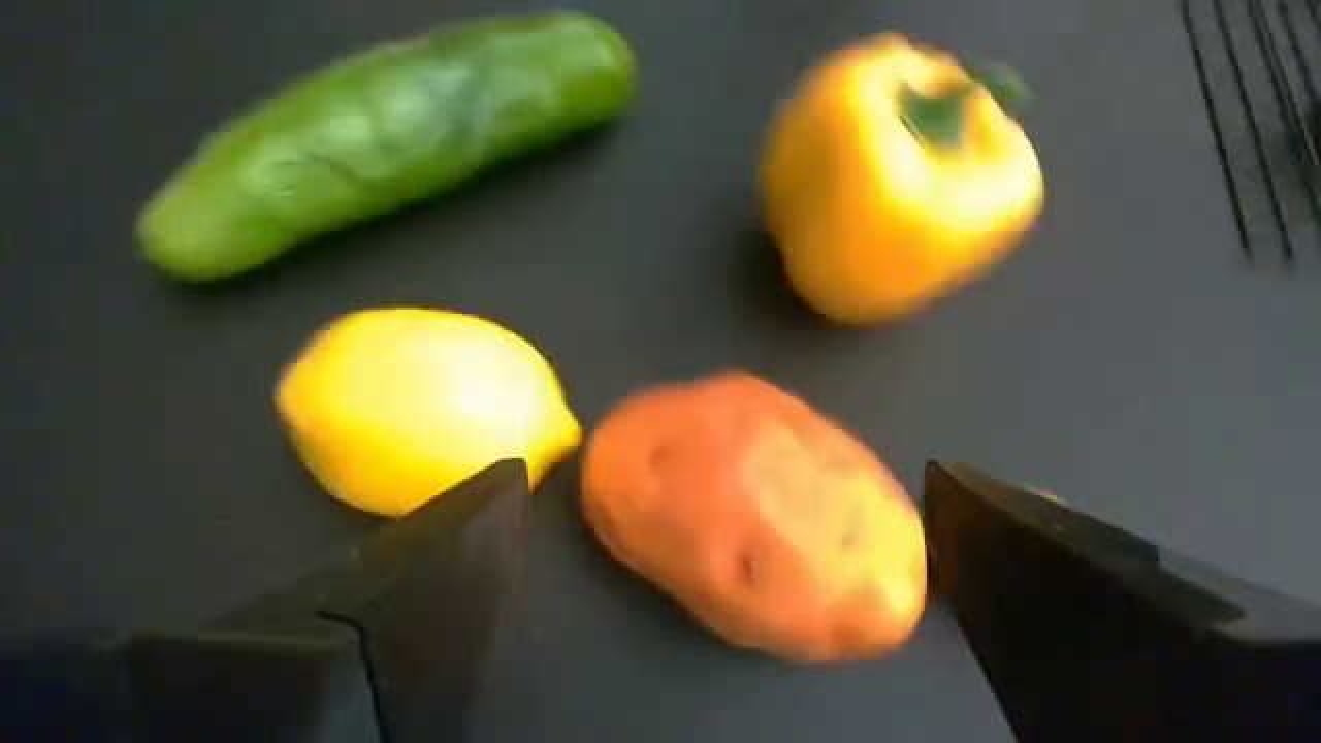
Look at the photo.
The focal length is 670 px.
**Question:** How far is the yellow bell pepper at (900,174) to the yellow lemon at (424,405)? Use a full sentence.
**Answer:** distance from the yellow bell pepper to the yellow lemon is roughly 13 cm

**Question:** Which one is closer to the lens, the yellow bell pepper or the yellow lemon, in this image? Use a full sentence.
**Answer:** In this photo, of the yellow bell pepper and the yellow lemon, the one closer to the camera is the yellow lemon.

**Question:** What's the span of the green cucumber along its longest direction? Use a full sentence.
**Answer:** Measured along its longest side, the green cucumber is about 16 cm.

